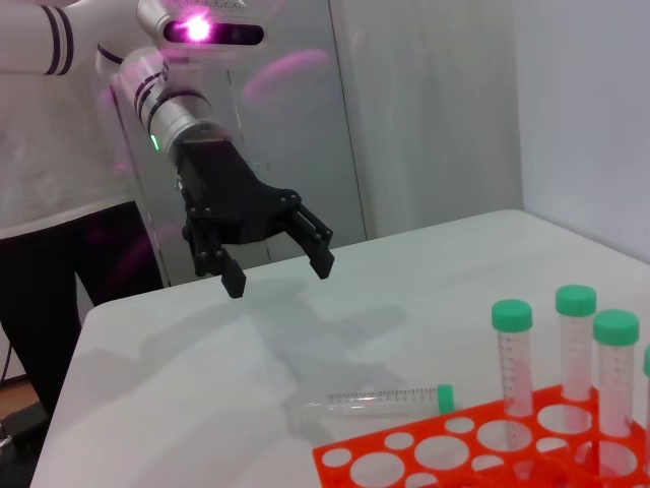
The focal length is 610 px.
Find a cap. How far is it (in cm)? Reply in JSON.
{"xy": [511, 314], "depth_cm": 33.3}
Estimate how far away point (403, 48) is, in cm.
122.0
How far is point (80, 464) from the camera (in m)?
0.464
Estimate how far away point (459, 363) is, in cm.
52.6
